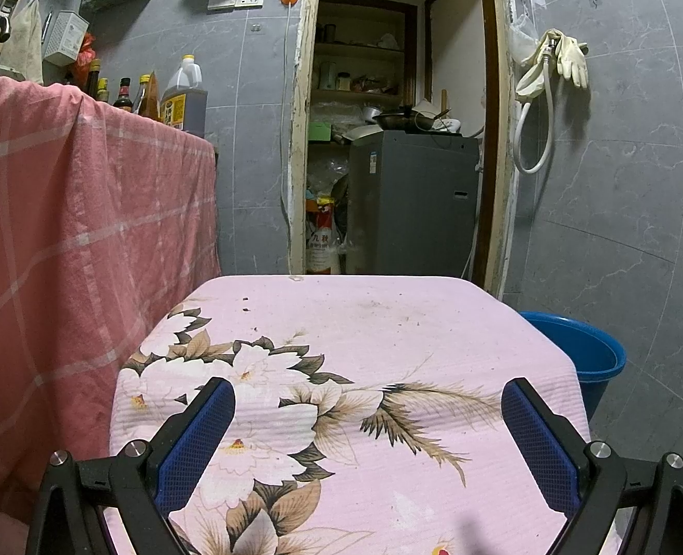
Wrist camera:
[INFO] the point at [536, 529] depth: 109 millimetres
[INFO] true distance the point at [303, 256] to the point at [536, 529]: 924 millimetres
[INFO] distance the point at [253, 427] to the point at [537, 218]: 1153 millimetres
